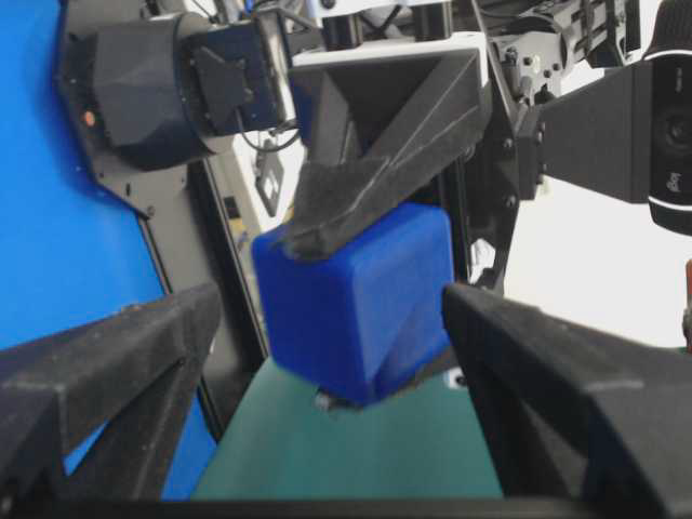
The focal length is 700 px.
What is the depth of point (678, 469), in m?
0.077
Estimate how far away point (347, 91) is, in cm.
23.0
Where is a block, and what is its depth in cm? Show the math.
Position in the image: (356, 298)
Edge pixels: (351, 242), (380, 399)
Apparent size = sqrt((380 - 351)**2 + (399 - 242)**2) = 160 px
Actual size ~ 4.1 cm
Distance = focal length * actual size / apparent size = 700 * 4.1 / 160 = 17.9 cm
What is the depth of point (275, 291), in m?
0.183
